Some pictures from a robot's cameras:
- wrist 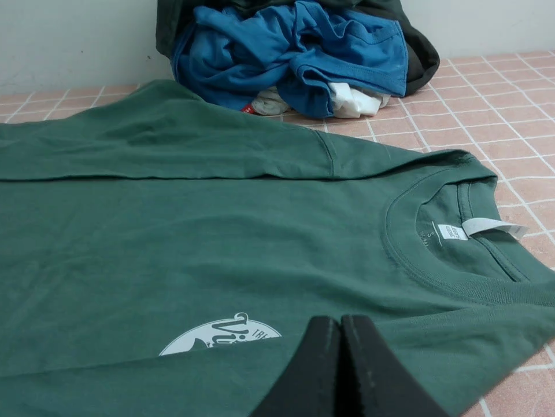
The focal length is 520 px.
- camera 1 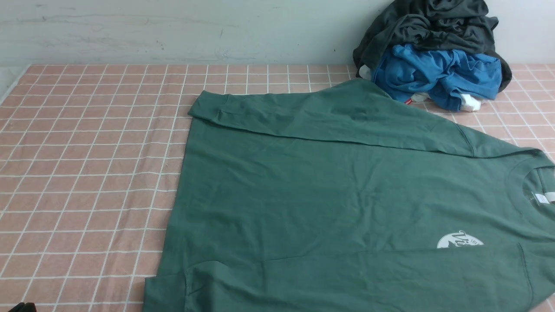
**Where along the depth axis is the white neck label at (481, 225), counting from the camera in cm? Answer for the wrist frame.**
38.2 centimetres

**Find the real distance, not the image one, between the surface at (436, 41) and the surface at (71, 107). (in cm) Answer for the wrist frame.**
49.5 centimetres

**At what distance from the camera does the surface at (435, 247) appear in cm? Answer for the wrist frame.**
37.0 centimetres

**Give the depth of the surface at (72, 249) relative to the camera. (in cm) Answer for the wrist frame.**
40.4 centimetres

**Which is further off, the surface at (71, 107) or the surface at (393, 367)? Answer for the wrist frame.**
The surface at (71, 107)

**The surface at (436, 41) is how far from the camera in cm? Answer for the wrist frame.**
72.3 centimetres

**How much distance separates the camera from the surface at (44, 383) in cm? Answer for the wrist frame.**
30.2 centimetres

